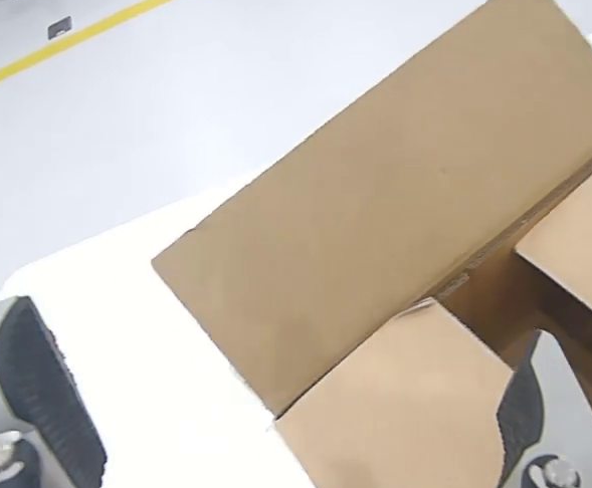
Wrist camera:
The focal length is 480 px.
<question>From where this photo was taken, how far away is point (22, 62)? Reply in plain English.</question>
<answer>Point (22, 62) has a depth from the camera of 215.4 cm.</answer>
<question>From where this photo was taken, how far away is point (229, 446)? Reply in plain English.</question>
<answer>Point (229, 446) has a depth from the camera of 42.4 cm.</answer>
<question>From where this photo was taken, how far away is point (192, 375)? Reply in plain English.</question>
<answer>Point (192, 375) has a depth from the camera of 47.3 cm.</answer>
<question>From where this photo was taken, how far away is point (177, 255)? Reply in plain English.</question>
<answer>Point (177, 255) has a depth from the camera of 27.0 cm.</answer>
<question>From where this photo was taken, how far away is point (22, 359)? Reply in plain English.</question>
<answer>Point (22, 359) has a depth from the camera of 9.1 cm.</answer>
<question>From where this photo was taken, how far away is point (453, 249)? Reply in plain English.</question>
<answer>Point (453, 249) has a depth from the camera of 29.2 cm.</answer>
